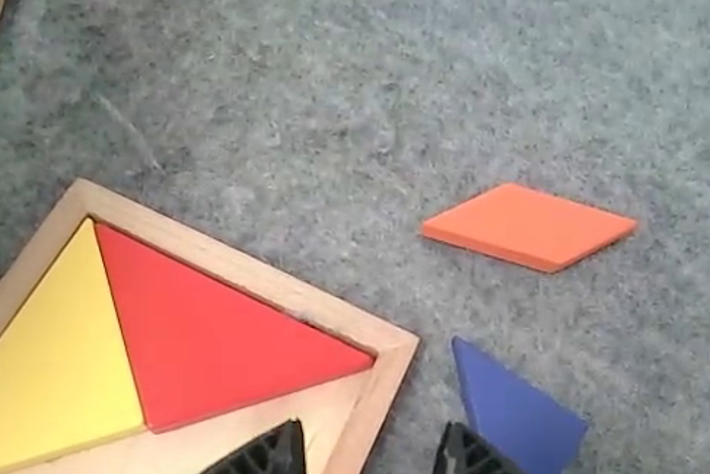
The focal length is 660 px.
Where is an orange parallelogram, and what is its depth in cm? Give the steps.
Position in the image: (527, 223)
Edge pixels: (517, 265), (539, 192)
Apparent size = √((539 − 517)² + (265 − 192)²) = 76 px
Physical size ≈ 2.8 cm
Depth = focal length × physical size ÷ apparent size = 660 × 2.8 ÷ 76 = 24.3 cm
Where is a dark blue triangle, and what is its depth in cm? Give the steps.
Position in the image: (516, 416)
Edge pixels: (458, 378), (571, 460)
Apparent size = √((571 − 458)² + (460 − 378)²) = 140 px
Physical size ≈ 4.1 cm
Depth = focal length × physical size ÷ apparent size = 660 × 4.1 ÷ 140 = 19.3 cm
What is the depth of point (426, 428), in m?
0.209
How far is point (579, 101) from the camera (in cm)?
25.4
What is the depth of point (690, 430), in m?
0.216
